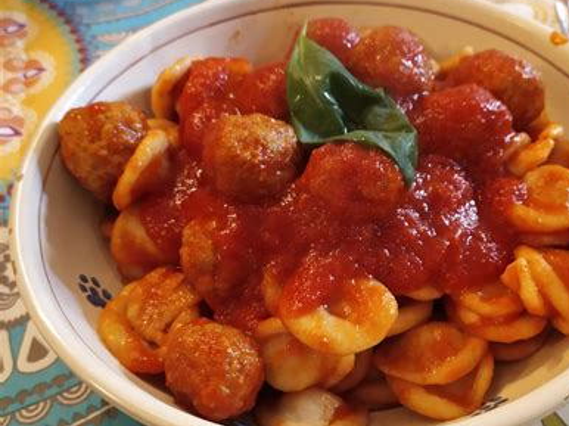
Now find how far the meatball located at 354,180 is from the green basil leaf located at 345,106.
[1] 2.0 centimetres [2] 1.0 centimetres [3] 3.9 centimetres [4] 7.9 centimetres
Answer:
3
Distance of the meatball located at 354,180 from the lens?
[1] 38.2 centimetres [2] 66.5 centimetres
Answer:
1
What's the distance to the green basil leaf from the camera position?
[1] 75.4 centimetres [2] 138.4 centimetres [3] 41.1 centimetres
Answer:
3
